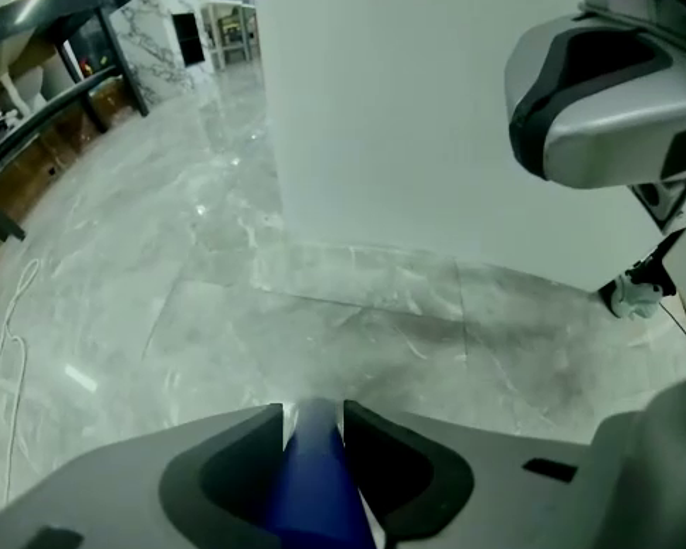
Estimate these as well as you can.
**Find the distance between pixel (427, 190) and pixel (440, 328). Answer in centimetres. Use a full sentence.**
A string stretched from pixel (427, 190) to pixel (440, 328) would measure 16.9 centimetres.

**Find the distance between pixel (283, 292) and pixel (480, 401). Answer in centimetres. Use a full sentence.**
A string stretched from pixel (283, 292) to pixel (480, 401) would measure 28.1 centimetres.

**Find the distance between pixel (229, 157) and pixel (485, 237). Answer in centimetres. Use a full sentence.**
A string stretched from pixel (229, 157) to pixel (485, 237) would measure 54.2 centimetres.

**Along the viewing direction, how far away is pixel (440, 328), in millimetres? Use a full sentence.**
Measured from the camera, pixel (440, 328) is 263 millimetres away.

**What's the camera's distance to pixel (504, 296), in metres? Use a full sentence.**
The z-distance from the camera to pixel (504, 296) is 0.305 metres.

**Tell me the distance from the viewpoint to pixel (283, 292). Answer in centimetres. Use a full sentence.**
The camera sees pixel (283, 292) at a depth of 26.6 centimetres.

